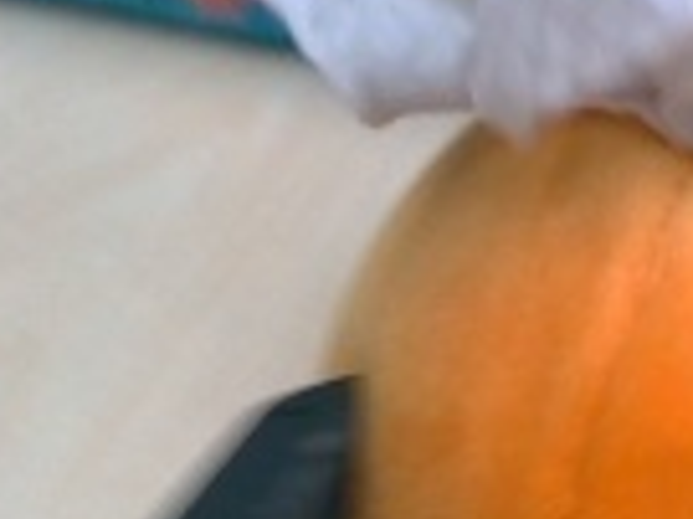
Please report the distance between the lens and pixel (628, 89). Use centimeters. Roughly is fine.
8 centimeters.
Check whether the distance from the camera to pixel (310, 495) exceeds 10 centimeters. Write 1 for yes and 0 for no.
0
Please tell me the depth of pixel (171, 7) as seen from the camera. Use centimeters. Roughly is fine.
32 centimeters.
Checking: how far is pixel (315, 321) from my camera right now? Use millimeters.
236 millimeters.
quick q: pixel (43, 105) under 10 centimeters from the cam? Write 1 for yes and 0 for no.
0
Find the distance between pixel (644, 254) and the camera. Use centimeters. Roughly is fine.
8 centimeters.
